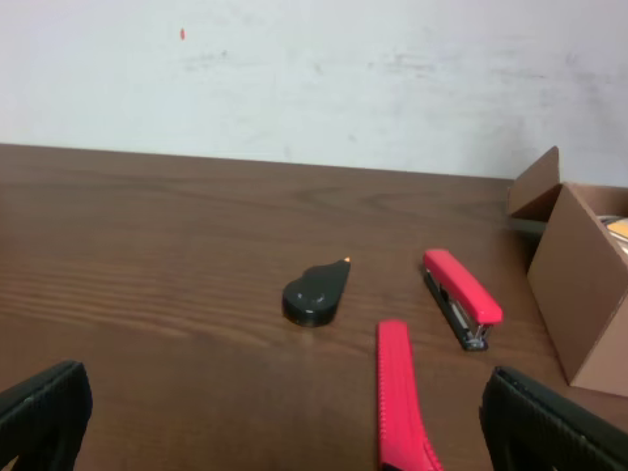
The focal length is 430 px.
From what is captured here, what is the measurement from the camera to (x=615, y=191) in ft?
1.222

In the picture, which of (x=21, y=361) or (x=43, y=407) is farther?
(x=21, y=361)

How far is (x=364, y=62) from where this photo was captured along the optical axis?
21.01 inches

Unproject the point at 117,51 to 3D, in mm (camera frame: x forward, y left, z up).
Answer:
(535, 258, 240)

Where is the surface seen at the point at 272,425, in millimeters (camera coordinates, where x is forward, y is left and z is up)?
(264, 26, -119)

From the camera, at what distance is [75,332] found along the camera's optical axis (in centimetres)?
31.3

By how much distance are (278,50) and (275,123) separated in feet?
0.311

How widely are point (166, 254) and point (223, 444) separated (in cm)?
21.0

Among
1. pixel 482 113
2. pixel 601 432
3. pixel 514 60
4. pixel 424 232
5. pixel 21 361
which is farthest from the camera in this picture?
pixel 482 113

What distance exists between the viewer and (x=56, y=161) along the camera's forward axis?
57.2 cm

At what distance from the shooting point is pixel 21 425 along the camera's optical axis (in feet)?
0.229

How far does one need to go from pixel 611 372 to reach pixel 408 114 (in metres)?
0.376

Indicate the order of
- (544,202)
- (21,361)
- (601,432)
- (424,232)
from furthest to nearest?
(424,232), (544,202), (21,361), (601,432)

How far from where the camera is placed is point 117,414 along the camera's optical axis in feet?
0.853

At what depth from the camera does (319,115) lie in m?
0.573

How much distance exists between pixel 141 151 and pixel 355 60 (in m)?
0.330

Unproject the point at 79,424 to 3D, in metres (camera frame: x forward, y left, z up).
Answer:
(0.091, 0.053, -0.042)

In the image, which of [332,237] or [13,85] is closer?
[332,237]

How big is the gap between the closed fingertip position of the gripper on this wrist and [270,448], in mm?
183

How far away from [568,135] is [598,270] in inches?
13.53

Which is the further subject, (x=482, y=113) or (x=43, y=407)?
(x=482, y=113)

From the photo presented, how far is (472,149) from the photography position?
59.2cm

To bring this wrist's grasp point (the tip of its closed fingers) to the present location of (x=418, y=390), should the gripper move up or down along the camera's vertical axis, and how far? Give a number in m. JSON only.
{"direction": "down", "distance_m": 0.073}

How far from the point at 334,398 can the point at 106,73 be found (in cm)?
51.3

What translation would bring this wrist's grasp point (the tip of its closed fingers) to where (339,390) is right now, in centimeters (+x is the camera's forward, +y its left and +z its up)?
(19.6, -2.5, -7.2)

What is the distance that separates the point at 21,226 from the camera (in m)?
0.429

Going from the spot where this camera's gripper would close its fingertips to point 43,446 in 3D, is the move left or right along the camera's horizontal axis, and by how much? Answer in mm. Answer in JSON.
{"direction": "left", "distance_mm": 45}
